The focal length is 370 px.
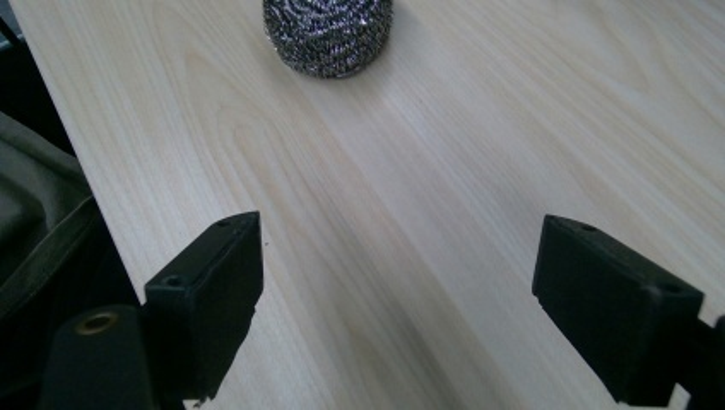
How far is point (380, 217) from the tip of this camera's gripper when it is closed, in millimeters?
46

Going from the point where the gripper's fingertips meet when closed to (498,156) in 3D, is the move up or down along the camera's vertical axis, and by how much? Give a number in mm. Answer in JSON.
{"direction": "up", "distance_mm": 28}

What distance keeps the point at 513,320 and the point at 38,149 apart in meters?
0.344

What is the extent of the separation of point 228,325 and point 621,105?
186 millimetres

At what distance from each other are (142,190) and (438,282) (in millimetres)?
136

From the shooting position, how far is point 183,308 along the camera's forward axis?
64 mm

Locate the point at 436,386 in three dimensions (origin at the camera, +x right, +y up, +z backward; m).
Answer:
(0.028, -0.068, -0.138)

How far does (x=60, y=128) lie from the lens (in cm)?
29.3

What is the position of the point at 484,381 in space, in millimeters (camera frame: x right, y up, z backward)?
(46, -66, -138)

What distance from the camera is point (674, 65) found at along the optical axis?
0.173m

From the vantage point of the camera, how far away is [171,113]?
0.584 feet

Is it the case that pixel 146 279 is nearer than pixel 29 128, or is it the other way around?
pixel 146 279

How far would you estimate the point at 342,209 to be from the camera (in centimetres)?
16.0

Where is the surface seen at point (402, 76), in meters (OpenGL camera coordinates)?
(0.020, 0.062, -0.178)

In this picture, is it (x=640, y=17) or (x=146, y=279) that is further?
(x=640, y=17)

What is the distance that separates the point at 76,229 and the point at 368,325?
9.80 inches

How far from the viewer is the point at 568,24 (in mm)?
183

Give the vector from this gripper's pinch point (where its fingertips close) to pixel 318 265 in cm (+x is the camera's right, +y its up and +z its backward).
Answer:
(-2.7, -1.9, -4.1)

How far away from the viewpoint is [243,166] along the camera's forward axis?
6.62 inches

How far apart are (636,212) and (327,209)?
0.129 meters

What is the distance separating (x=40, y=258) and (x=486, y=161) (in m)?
0.287

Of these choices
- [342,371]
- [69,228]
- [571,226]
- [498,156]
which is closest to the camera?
[571,226]

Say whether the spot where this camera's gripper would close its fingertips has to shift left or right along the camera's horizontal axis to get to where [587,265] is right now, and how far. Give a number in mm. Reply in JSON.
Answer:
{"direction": "right", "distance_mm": 39}

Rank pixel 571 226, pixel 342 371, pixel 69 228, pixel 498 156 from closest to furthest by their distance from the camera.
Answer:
pixel 571 226, pixel 342 371, pixel 498 156, pixel 69 228

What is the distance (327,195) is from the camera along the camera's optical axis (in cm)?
16.2

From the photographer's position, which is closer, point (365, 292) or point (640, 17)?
point (365, 292)

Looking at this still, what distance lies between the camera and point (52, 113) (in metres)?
0.293
